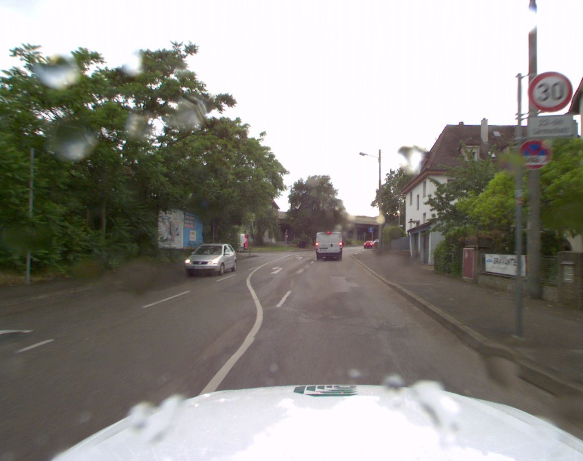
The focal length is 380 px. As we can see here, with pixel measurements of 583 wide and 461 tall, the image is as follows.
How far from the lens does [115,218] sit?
17.7 m

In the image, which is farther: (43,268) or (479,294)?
(43,268)

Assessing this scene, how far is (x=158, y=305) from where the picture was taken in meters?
9.43

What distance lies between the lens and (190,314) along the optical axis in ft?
27.3

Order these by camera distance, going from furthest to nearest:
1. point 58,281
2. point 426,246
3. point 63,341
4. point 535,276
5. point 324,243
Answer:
point 324,243 > point 426,246 > point 58,281 > point 535,276 > point 63,341

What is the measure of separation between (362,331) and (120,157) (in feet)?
41.7

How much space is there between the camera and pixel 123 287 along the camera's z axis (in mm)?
13584

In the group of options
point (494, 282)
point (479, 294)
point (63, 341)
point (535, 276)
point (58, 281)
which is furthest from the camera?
point (58, 281)

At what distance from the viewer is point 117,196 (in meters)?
16.8

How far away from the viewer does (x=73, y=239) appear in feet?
48.1

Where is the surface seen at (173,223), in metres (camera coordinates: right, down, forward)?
(-7.35, -0.41, 24.88)

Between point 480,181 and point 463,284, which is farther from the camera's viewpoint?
point 480,181

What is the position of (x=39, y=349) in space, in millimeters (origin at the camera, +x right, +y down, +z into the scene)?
(-3595, 1693, 5779)

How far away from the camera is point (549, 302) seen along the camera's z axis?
25.6 ft

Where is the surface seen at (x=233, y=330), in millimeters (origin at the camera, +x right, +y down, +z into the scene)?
(-972, 1696, 6649)

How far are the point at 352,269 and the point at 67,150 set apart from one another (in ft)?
45.5

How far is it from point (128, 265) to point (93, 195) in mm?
3663

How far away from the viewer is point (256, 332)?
6.47 m

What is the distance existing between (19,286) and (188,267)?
33.8 ft

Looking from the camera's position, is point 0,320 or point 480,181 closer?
point 0,320

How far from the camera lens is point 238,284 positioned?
14135mm

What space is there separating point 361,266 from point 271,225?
1643 inches

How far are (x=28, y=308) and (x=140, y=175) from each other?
11439 millimetres
